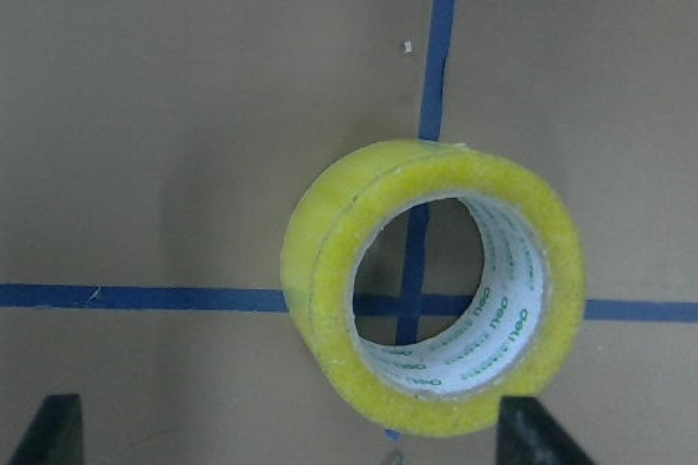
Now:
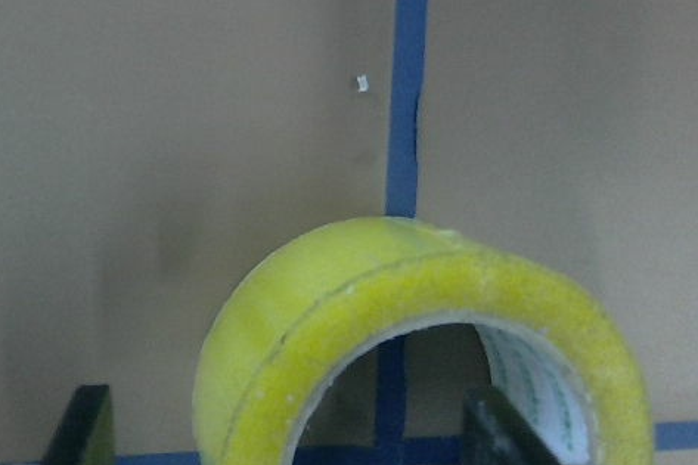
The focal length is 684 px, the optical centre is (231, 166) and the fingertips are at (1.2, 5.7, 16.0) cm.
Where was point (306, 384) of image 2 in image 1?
[367, 227]
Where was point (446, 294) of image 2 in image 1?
[457, 178]
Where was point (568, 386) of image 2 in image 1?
[532, 245]
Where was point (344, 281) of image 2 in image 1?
[394, 165]
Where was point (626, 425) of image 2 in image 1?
[568, 272]
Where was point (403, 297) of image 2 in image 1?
[431, 178]
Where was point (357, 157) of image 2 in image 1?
[401, 97]
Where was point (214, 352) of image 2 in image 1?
[301, 217]
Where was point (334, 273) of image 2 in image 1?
[387, 162]
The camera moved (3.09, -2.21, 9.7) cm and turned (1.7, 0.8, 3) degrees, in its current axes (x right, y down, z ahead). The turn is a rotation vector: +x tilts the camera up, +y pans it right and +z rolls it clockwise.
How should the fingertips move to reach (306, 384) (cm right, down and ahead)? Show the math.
Match in image 1: (367, 227)
Lens distortion: small
Corrected for the turn = (367, 227) rotated by (-1.7, -0.8, -3) degrees = (361, 240)
Shift in y = 240 - 384 = -144 px
Pixels from centre = 240 - 166 = 74 px
Depth = (focal length * move down - pixels from centre * move ahead) / shift = (684 * (-2.21) - 74 * 9.7) / (-144) = (-1511.64 - 717.8) / (-144) = -2229.44 / (-144) = 15.5 cm
Right of the camera = (x - centre x) * depth / focal length = (306 - 231) * 15.5 / 684 = 1.7 cm
Down from the camera = (y - centre y) * depth / focal length = (384 - 166) * 15.5 / 684 = 4.9 cm
Offset = (right, down, depth) - fingertips = (1.7, 4.9, 15.5) - (1.2, 5.7, 16.0) = (0.5, -0.8, -0.5) cm
Between the fingers? yes
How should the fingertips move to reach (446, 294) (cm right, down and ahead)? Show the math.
Match in image 1: (457, 178)
Lens distortion: small
Corrected for the turn = (457, 178) rotated by (-1.7, -0.8, -3) degrees = (447, 187)
Shift in y = 187 - 294 = -107 px
Pixels from centre = 187 - 166 = 21 px
Depth = (focal length * move down - pixels from centre * move ahead) / shift = (684 * (-2.21) - 21 * 9.7) / (-107) = (-1511.64 - 203.7) / (-107) = -1715.34 / (-107) = 16.0 cm
Right of the camera = (x - centre x) * depth / focal length = (446 - 231) * 16.0 / 684 = 5.0 cm
Down from the camera = (y - centre y) * depth / focal length = (294 - 166) * 16.0 / 684 = 3.0 cm
Offset = (right, down, depth) - fingertips = (5.0, 3.0, 16.0) - (1.2, 5.7, 16.0) = (3.8, -2.7, 0.0) cm
Between the fingers? no
